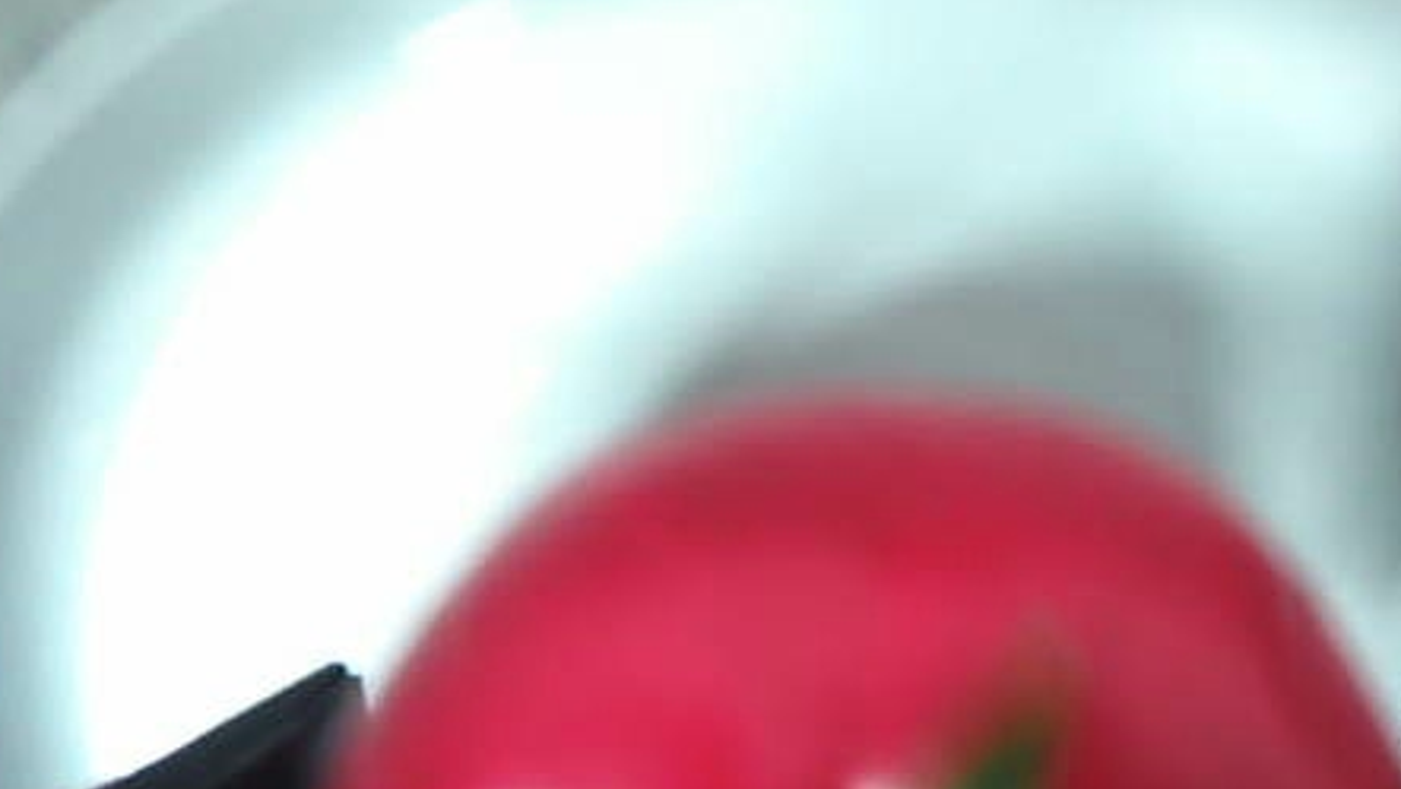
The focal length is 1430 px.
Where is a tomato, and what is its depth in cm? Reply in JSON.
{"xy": [657, 762], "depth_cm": 8.6}
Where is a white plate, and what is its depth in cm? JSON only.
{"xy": [600, 106], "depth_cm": 12.5}
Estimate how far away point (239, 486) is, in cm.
13.6
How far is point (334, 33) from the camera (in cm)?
12.0
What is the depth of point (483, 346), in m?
0.131
